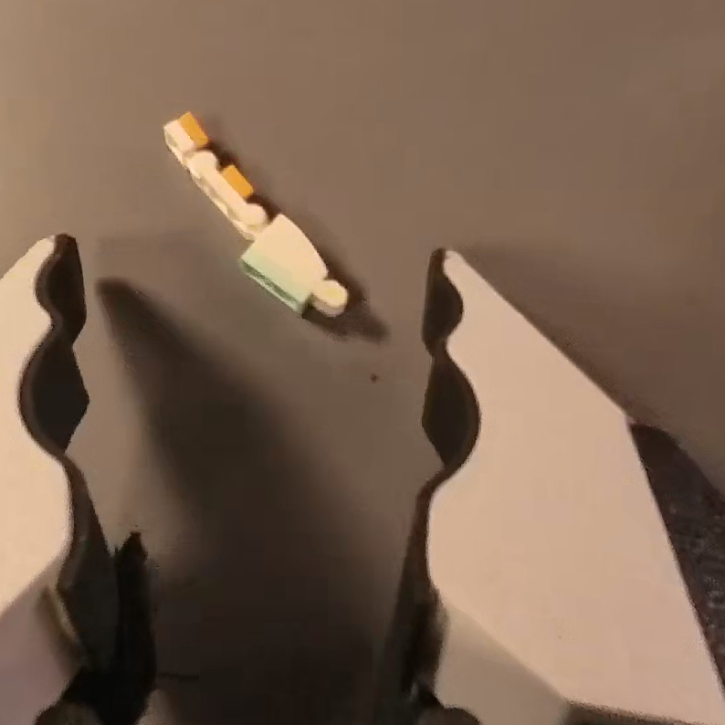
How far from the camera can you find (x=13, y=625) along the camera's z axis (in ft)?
0.21

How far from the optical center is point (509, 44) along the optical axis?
0.585 ft

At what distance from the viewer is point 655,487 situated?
9.0cm

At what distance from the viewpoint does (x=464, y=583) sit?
75 millimetres

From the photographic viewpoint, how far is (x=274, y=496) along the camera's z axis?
0.14 meters

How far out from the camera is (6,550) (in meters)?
0.07

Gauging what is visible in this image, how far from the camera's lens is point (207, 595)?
13.9 cm

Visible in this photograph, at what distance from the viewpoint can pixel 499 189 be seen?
0.17m

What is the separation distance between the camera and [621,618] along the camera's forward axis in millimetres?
74
